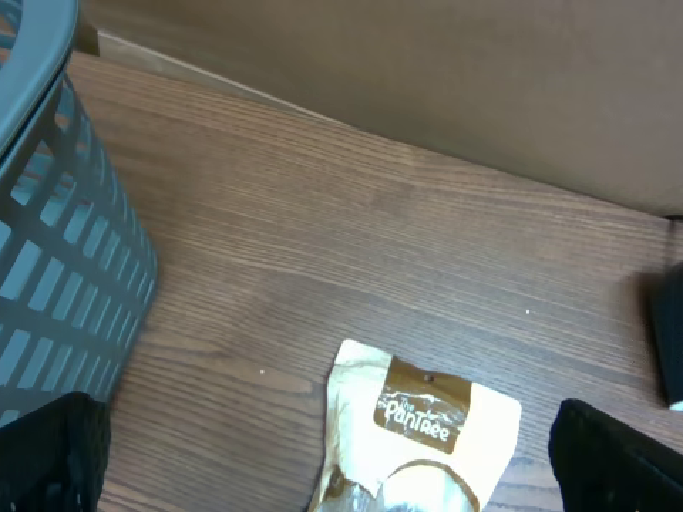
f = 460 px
Would shoving the basket at (12, 255) rightward bring it closer to the middle of the picture?
Yes
Would turning the camera to the left make the basket at (12, 255) drift toward the edge of the frame?
No
